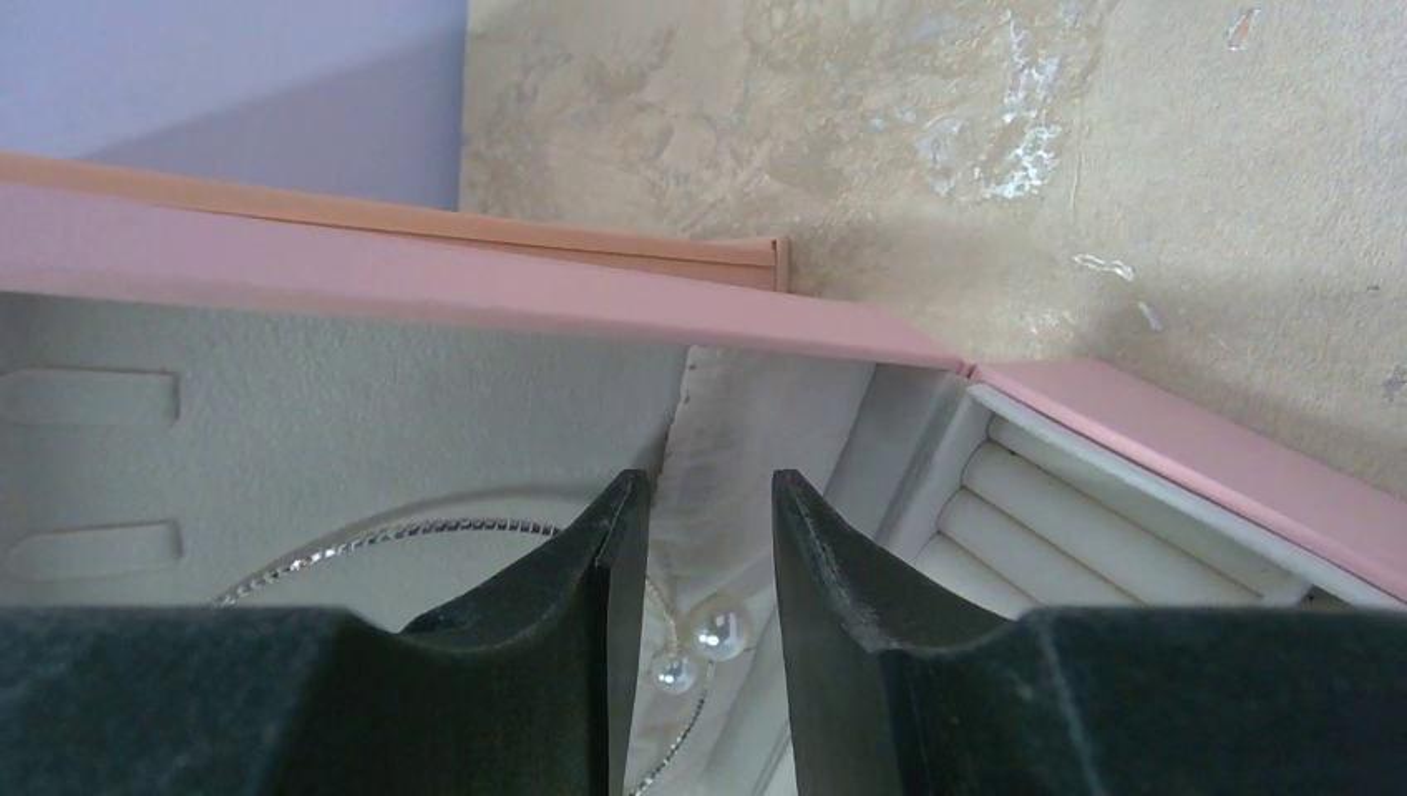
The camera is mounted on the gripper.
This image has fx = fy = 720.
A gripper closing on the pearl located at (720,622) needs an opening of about 1.5cm.
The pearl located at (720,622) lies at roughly 17.1cm from the camera.
